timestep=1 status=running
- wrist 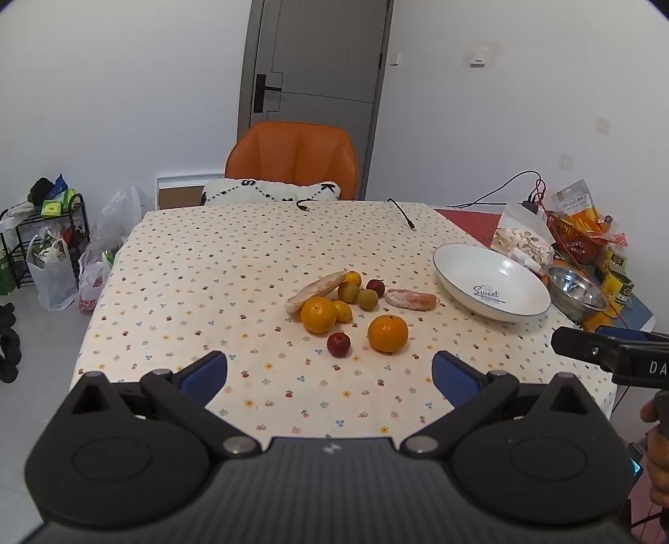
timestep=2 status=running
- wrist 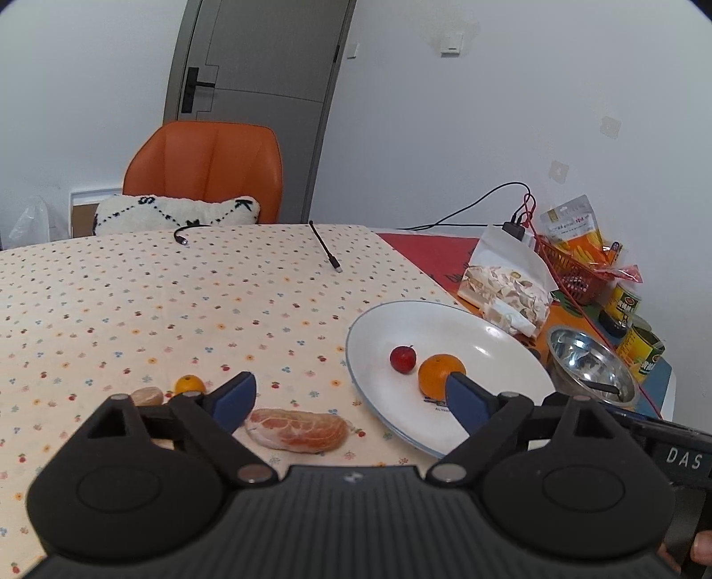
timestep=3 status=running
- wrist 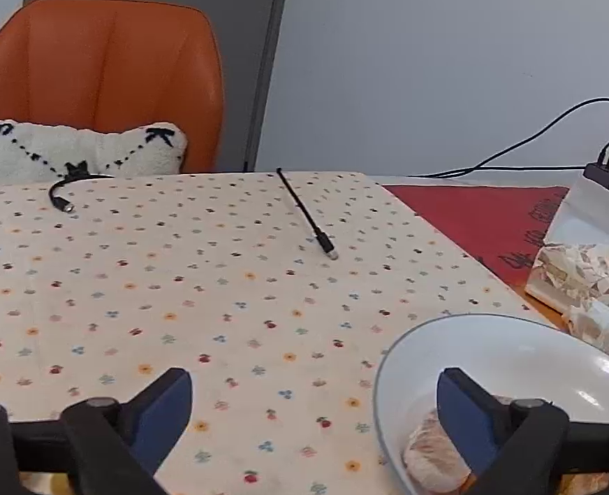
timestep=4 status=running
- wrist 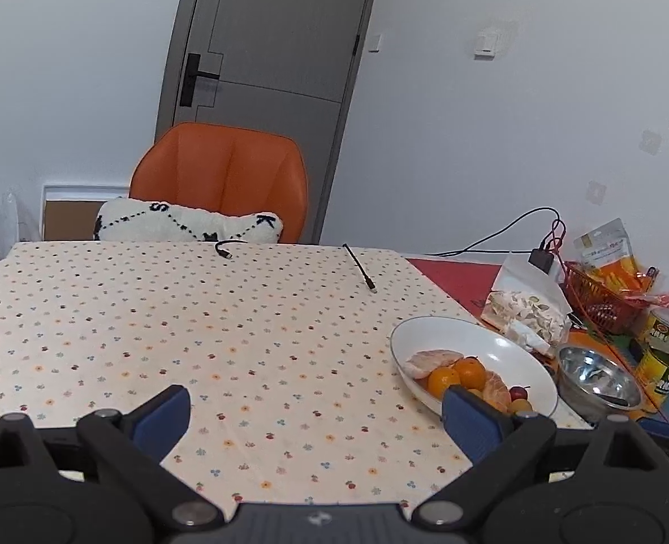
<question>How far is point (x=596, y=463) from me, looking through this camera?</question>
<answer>2.6 in</answer>
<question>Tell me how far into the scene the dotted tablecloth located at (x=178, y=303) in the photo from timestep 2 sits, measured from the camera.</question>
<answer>12.6 in</answer>
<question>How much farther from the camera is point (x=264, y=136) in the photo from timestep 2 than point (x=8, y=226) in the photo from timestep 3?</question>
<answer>17.5 in</answer>
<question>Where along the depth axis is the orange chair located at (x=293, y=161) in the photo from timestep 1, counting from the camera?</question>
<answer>42.6 in</answer>
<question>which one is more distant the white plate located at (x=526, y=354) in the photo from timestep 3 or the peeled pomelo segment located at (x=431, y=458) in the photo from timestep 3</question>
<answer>The white plate</answer>
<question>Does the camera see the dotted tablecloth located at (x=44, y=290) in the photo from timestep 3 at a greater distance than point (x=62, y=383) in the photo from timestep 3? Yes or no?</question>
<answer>Yes</answer>
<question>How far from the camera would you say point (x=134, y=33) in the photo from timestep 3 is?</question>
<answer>32.3 in</answer>
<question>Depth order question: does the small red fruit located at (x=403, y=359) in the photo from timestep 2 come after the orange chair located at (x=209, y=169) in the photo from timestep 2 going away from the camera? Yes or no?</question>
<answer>No</answer>
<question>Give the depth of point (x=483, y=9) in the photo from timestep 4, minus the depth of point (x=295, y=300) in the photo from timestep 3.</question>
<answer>31.6 in</answer>
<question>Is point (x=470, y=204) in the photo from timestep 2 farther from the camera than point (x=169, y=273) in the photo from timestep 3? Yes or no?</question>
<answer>Yes</answer>
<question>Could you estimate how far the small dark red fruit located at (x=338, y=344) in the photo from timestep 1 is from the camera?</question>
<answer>12.1 in</answer>
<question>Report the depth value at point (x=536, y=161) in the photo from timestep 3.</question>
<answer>36.8 in</answer>
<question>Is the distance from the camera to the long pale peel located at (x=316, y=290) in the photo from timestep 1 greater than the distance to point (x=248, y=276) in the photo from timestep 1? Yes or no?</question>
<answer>No</answer>
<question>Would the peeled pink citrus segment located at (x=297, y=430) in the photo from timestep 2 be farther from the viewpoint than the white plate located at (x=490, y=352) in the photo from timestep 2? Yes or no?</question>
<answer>No</answer>
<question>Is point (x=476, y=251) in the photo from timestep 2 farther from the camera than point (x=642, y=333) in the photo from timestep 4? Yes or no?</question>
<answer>No</answer>
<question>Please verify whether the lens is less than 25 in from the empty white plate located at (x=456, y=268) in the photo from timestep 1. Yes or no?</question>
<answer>Yes</answer>
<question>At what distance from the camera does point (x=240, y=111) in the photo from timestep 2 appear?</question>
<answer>55.3 in</answer>
